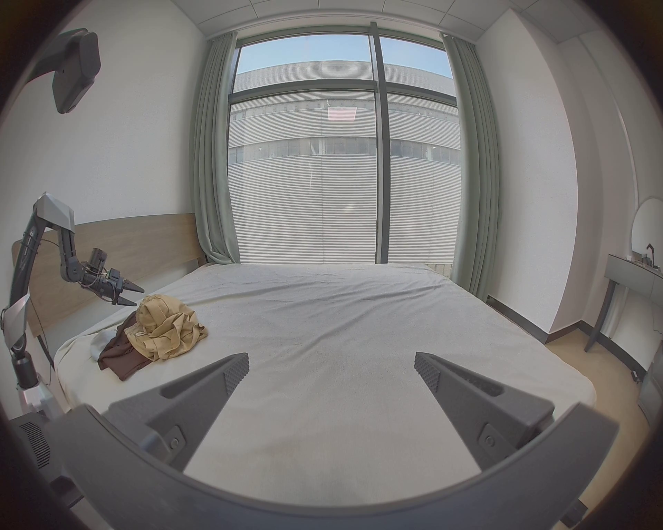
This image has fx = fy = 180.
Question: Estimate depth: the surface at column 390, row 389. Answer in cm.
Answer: roughly 35.9 cm

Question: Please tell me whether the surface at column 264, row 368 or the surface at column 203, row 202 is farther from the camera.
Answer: the surface at column 203, row 202

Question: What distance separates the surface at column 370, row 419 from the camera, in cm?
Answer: roughly 29.0 cm

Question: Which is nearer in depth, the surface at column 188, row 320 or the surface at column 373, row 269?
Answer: the surface at column 188, row 320

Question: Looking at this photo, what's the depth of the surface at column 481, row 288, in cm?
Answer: roughly 136.8 cm

